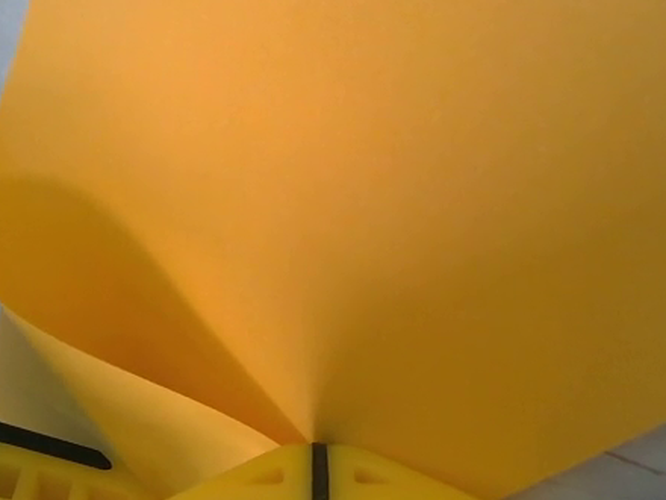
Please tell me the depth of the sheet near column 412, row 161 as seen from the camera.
~6.3 centimetres

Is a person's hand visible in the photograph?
No, it is not.

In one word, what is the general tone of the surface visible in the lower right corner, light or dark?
Light

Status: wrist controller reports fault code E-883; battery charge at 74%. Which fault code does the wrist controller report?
E-883

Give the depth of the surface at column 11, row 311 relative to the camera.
~13.4 centimetres

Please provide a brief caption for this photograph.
Gripper holding a creased yellow-orange sheet

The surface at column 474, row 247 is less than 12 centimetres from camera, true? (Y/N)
Y

